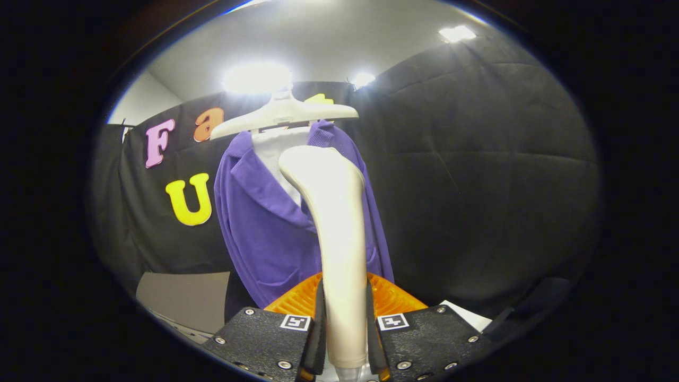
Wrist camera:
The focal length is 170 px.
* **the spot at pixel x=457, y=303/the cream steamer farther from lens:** spot at pixel x=457, y=303
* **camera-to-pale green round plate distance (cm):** no pale green round plate visible
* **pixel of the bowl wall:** not in the image
